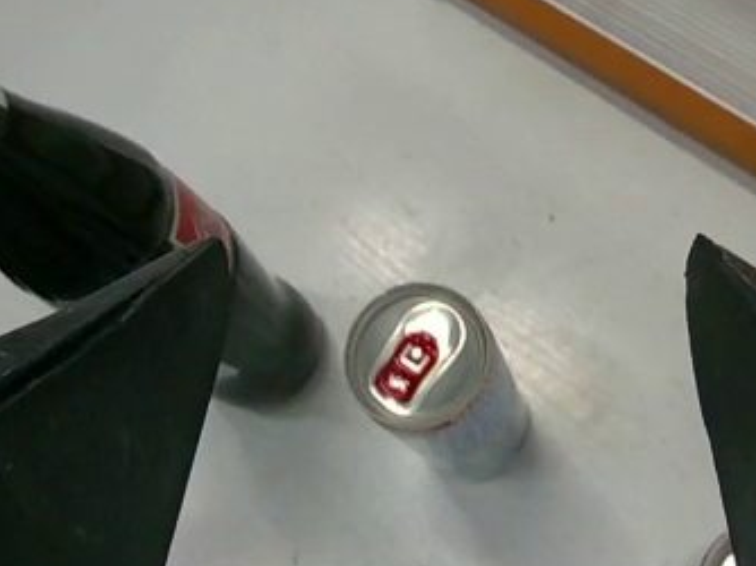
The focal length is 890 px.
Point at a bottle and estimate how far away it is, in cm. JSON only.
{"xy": [62, 198], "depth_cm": 26.7}
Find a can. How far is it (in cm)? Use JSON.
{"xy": [428, 374], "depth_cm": 30.2}
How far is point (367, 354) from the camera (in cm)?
31.0
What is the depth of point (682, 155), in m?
0.471
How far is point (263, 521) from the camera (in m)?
0.416
